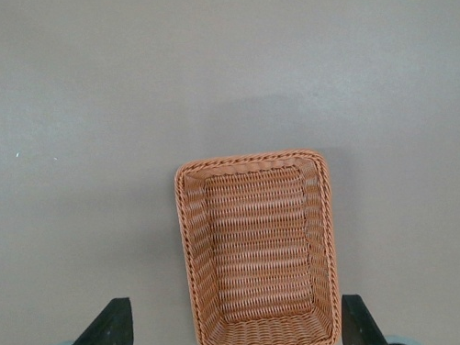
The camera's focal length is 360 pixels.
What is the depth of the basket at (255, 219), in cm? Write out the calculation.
Physical size ≈ 23.9 cm
Opposite edges: (186, 261), (334, 247)
Apparent size = √((334 − 186)² + (261 − 247)²) = 149 px
Depth = focal length × physical size ÷ apparent size = 360 × 23.9 ÷ 149 = 57.7 cm
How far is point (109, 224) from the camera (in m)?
0.642
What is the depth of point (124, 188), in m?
0.633
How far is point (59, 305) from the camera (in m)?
0.663
